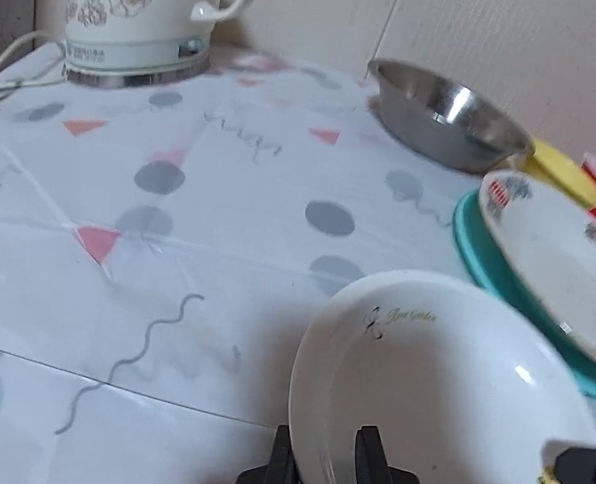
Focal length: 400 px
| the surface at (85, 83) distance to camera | 12 inches |
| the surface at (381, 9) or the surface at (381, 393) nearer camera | the surface at (381, 393) |
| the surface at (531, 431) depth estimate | 6 inches |
